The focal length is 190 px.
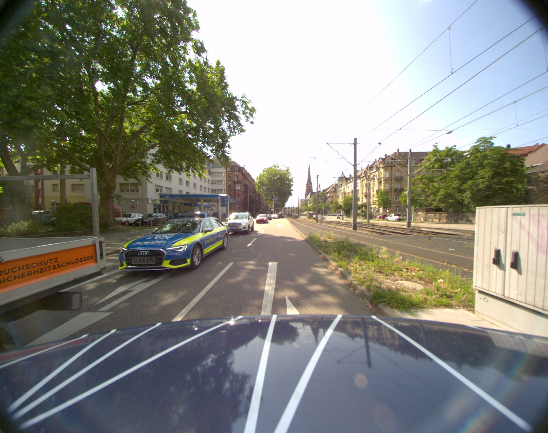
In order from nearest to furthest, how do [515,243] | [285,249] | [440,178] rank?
[515,243] < [285,249] < [440,178]

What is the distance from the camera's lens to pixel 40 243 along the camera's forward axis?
960 cm

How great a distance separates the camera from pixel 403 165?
5854cm

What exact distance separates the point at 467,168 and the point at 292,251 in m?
35.2

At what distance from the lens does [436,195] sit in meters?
32.8

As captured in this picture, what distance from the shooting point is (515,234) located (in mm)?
2066

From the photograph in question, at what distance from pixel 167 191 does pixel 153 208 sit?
574 cm

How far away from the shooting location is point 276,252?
820 centimetres

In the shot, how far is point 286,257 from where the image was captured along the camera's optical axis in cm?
708

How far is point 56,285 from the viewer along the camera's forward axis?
6.40 feet

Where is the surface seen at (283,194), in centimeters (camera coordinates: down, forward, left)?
(-883, 7090, -309)

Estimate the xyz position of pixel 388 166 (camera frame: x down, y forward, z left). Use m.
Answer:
(-15.78, 58.80, -34.72)

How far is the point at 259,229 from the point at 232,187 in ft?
161

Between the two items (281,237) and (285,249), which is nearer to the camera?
(285,249)

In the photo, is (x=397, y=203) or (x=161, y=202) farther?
(x=397, y=203)

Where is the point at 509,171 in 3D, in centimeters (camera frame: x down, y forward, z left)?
(-612, 2500, -3045)

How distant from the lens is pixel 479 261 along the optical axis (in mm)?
2415

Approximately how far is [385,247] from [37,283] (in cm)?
972

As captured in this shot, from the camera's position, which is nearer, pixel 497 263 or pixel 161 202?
pixel 497 263

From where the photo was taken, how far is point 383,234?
45.2 ft

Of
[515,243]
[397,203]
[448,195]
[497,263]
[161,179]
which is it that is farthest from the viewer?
[397,203]

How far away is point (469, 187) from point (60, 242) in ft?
137

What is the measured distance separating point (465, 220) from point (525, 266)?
36221 millimetres
